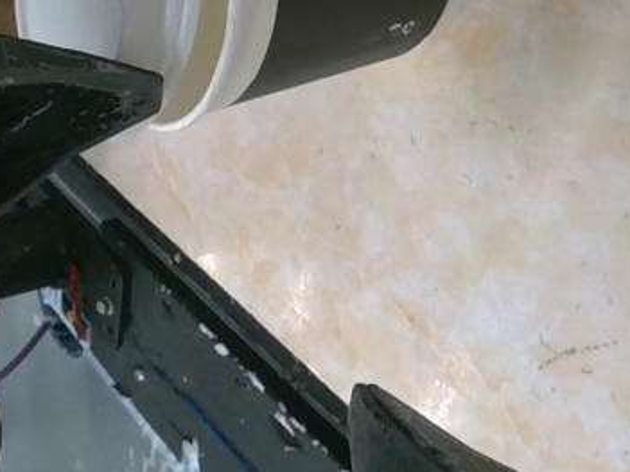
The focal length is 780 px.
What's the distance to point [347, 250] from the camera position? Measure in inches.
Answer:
13.7 in
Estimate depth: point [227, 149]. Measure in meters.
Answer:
0.400 m
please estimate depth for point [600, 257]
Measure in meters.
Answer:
0.261 m
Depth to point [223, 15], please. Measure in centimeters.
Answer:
19.8 cm
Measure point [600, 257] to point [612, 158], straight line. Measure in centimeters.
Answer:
3.1 cm
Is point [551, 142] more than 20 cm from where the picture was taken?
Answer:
Yes
